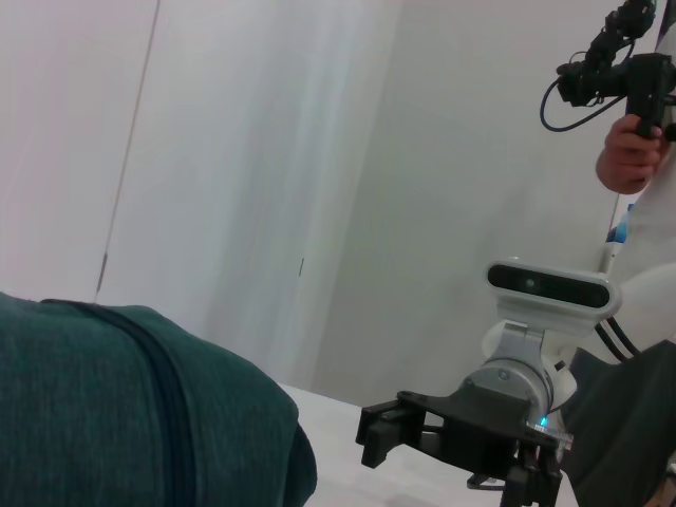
Question: How far away from the viewer does the spot at (x=225, y=298) sit? Measure in m. Return JSON.
Answer: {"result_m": 1.064}

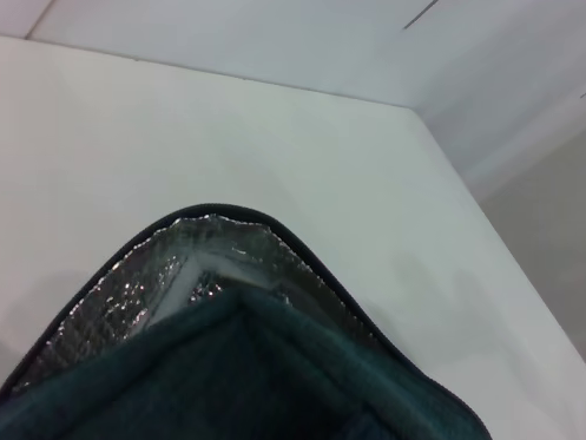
Question: How far away from the viewer does the spot at (x=193, y=197) sit? Measure in m. Return JSON.
Answer: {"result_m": 0.503}

